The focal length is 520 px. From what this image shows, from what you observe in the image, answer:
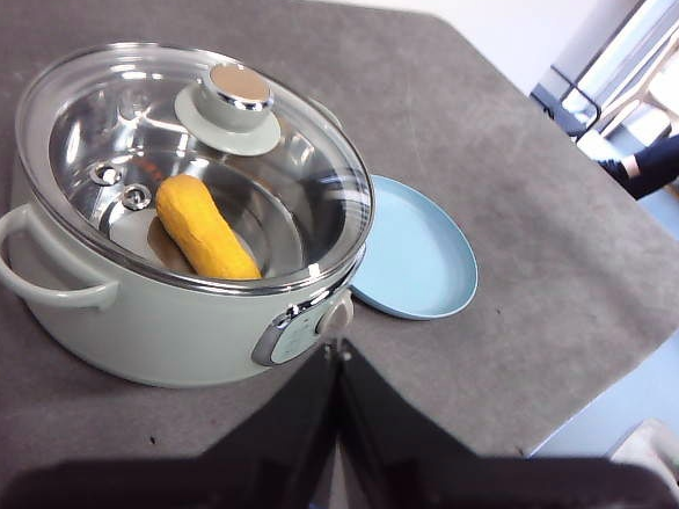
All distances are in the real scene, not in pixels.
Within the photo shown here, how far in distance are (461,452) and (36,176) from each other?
0.967 ft

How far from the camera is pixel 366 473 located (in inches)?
3.37

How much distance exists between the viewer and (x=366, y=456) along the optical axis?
3.32 inches

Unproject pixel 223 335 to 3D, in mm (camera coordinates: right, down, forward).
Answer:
(-72, 50, 324)

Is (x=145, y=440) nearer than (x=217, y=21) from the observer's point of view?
Yes

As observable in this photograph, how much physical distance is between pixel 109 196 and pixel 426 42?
0.807 meters

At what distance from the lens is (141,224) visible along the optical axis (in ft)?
1.431

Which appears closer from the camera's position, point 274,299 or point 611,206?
point 274,299

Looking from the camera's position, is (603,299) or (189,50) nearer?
(189,50)

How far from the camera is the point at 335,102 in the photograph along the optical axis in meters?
0.746

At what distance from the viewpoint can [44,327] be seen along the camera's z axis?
38.2 cm

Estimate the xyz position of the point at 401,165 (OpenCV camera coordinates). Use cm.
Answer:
(8.4, -12.1, 70.8)

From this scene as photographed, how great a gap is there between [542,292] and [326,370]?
1.949ft

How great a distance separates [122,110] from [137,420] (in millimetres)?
227

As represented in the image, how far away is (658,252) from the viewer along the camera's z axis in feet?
2.762

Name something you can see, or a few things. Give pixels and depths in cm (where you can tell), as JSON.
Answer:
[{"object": "domed glass lid", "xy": [96, 111]}, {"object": "steamer", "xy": [166, 320], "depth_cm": 30.7}, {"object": "shut glass lid", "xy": [189, 155]}]

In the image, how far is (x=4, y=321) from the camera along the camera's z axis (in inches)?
14.71

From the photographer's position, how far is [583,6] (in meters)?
1.520
